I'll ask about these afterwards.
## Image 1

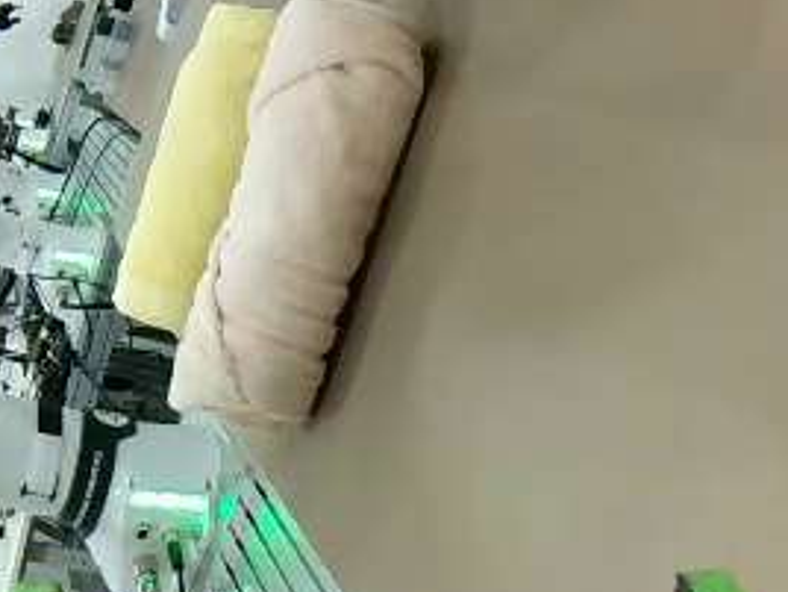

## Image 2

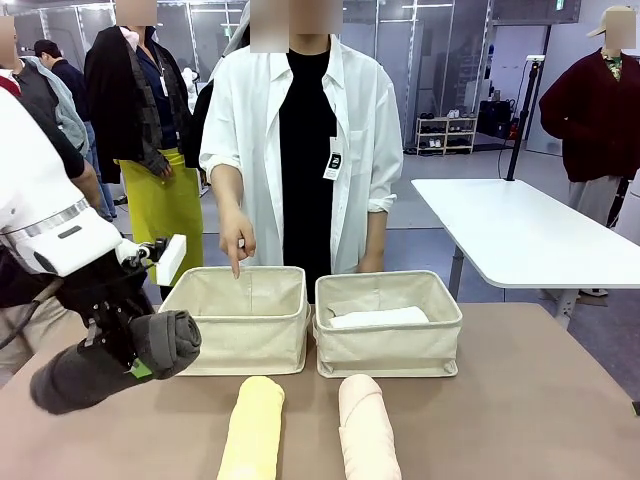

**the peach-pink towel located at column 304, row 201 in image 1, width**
7.1 cm

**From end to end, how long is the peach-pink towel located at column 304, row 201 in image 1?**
20.9 cm

